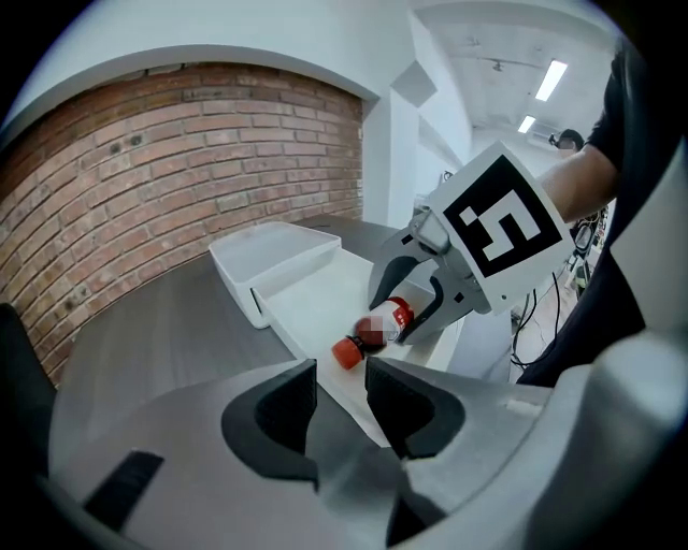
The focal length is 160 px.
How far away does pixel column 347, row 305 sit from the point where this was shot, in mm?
247 millimetres
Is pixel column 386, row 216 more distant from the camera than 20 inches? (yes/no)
yes
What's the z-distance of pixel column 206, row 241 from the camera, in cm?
48.4 centimetres
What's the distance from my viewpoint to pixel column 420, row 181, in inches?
66.5 inches
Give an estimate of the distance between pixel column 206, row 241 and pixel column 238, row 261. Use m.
0.411 metres
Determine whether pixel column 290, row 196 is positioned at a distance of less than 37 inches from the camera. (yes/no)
yes
